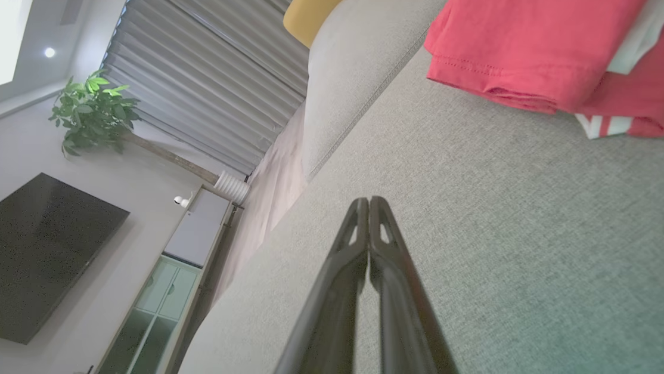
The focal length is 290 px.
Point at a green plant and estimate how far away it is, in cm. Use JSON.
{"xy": [92, 108], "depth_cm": 261.0}
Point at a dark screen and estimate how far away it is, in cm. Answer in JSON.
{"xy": [38, 255], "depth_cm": 186.5}
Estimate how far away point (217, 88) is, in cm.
354.6
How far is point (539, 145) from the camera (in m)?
0.162
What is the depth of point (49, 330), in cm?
170.1
